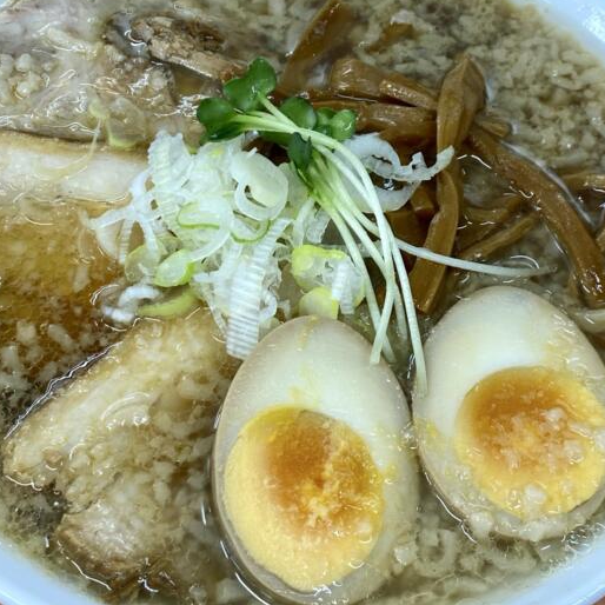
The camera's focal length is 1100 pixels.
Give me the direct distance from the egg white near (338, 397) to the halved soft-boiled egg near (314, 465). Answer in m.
0.015 m.
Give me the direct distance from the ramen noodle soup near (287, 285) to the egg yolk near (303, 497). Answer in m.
0.050 m.
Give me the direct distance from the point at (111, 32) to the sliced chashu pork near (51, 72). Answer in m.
0.018 m.
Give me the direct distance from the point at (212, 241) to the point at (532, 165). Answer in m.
0.076 m.
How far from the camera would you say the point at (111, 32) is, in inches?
10.6 in.
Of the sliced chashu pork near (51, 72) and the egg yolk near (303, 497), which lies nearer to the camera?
The egg yolk.
